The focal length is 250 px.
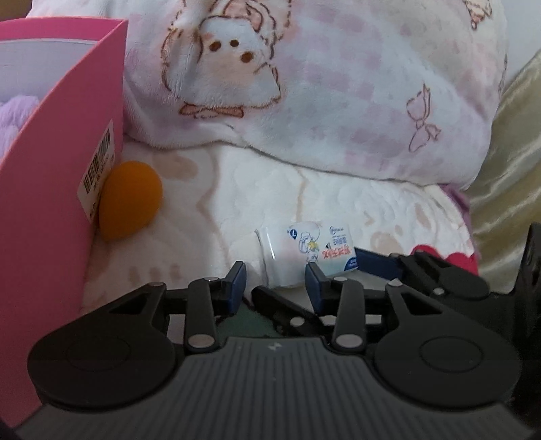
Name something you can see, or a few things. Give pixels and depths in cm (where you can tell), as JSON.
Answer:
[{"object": "gold curtain", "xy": [507, 169]}, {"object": "orange egg-shaped sponge", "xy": [130, 200], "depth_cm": 13.5}, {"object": "purple plush", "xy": [17, 115]}, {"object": "pink box", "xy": [51, 190]}]

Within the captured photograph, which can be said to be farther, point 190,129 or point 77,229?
point 190,129

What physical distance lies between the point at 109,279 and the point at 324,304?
4.86 inches

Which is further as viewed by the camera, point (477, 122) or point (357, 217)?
point (477, 122)

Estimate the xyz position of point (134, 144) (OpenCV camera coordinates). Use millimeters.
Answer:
(-108, -50, 171)

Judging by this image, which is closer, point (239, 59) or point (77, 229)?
point (77, 229)

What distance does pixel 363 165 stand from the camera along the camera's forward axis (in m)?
0.25

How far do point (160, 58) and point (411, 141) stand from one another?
25.1 cm

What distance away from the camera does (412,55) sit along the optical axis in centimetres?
19.3

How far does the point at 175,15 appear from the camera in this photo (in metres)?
0.12

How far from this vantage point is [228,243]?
6.67 inches

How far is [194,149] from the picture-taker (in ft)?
0.64

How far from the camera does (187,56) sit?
0.464ft

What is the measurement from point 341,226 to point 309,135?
0.08m

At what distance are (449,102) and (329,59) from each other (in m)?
0.17

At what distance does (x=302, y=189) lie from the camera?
219mm

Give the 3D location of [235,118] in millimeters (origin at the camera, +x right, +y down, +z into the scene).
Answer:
(-30, -71, 188)

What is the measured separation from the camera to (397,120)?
0.22 metres
